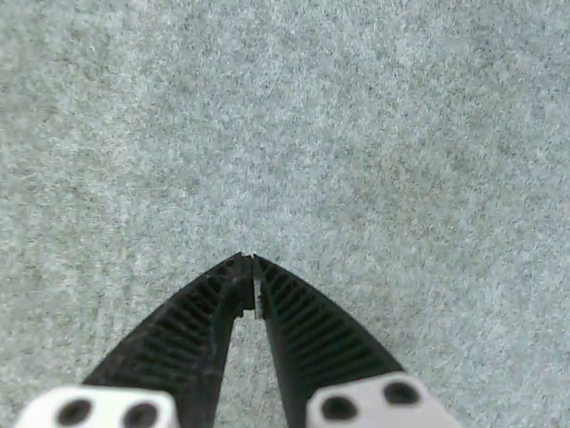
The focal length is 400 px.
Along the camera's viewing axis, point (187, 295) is 10.9 cm out.
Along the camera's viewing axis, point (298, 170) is 20.8 cm out.
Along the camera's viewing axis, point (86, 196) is 19.1 cm out.
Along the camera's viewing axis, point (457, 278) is 23.6 cm out.
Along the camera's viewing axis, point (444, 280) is 23.4 cm out.
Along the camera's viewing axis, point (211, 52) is 19.1 cm out.
